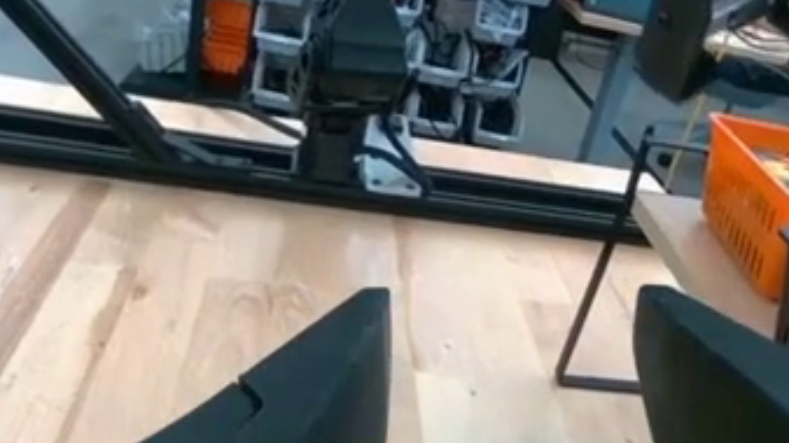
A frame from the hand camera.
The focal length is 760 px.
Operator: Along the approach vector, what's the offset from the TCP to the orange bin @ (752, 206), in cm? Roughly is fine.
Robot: 24
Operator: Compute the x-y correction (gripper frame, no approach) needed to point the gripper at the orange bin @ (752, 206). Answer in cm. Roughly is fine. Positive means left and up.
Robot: (-14, -8)
